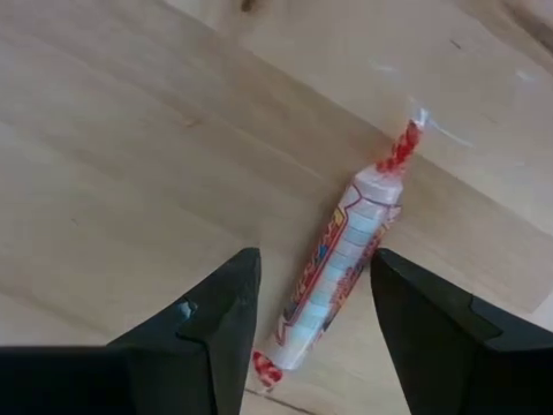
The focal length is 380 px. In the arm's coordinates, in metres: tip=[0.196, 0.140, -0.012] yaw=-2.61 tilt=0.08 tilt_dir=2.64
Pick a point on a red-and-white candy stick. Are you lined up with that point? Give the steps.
Red-and-white candy stick: pixel (338, 271)
Going straight down, the gripper lands at: (324, 269)
Gap right in the picture ≈ 0.002 m
Gap up in the picture ≈ 0.003 m
Picture right, in the arm's axes = (cos(yaw), sin(yaw)) = (cos(-2.61), sin(-2.61)) = (-0.862, -0.507)
Picture up, in the arm's axes = (-sin(yaw), cos(yaw)) = (0.507, -0.862)
Move = gap right · picture right + gap up · picture up = 0.002 · (-0.862, -0.507) + 0.003 · (0.507, -0.862) = (0.000, -0.004) m
Target = tip + move = (0.196, 0.140) + (0.000, -0.004) = (0.196, 0.136) m
Length of the move = √(0.000² + (-0.004)²) = 0.004 m
Lined up (within 0.02 m)? 0.004 < 0.02, so yes
